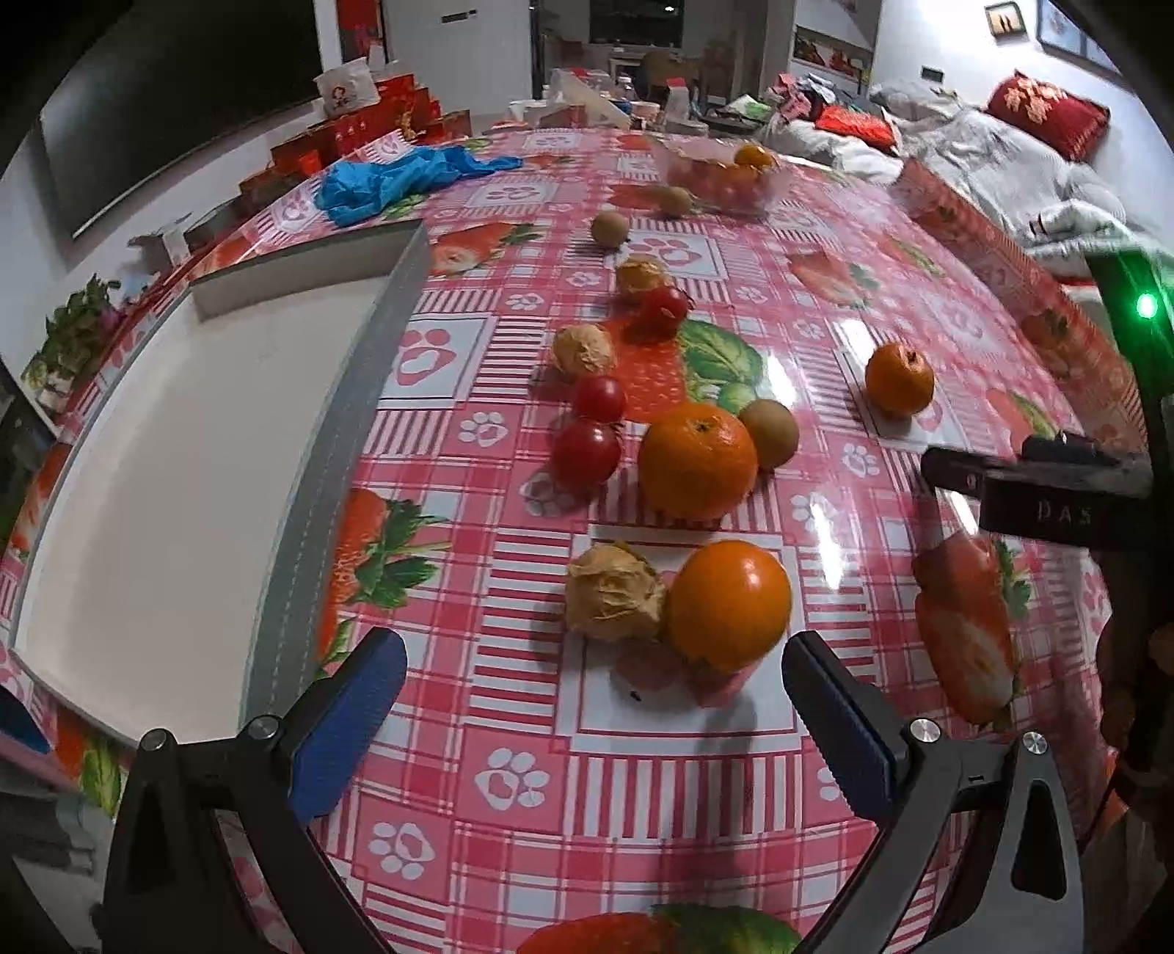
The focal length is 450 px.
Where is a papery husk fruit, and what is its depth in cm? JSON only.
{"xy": [612, 590], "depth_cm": 11.6}
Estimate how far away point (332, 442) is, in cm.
13.7
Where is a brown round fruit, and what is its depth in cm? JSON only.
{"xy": [768, 432], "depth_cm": 15.1}
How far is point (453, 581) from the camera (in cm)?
13.9
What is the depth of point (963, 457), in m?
0.14
